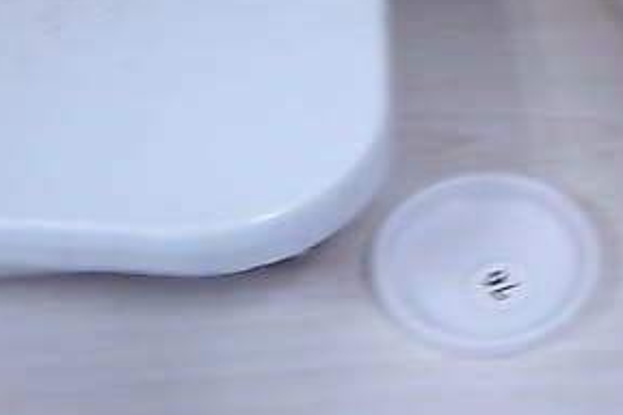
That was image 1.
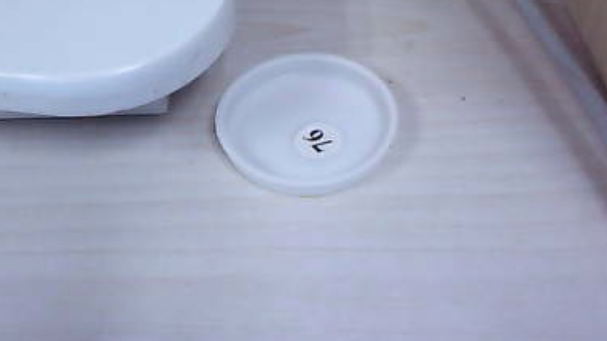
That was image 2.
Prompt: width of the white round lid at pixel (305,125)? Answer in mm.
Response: 70 mm

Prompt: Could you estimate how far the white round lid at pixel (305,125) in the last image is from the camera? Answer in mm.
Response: 280 mm

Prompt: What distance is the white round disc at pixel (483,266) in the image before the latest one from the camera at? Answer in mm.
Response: 304 mm

